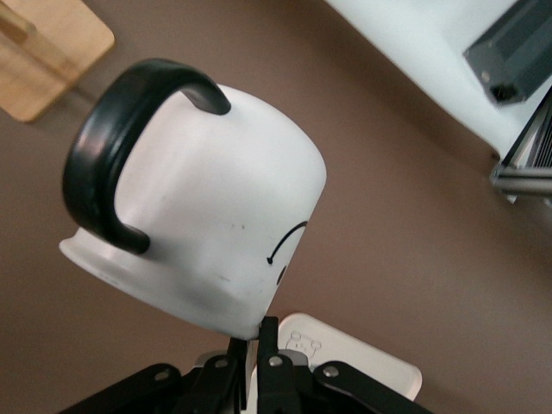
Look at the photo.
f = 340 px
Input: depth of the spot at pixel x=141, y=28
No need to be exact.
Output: Roughly 434 millimetres.
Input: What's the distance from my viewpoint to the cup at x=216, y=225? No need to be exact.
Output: Approximately 110 millimetres.
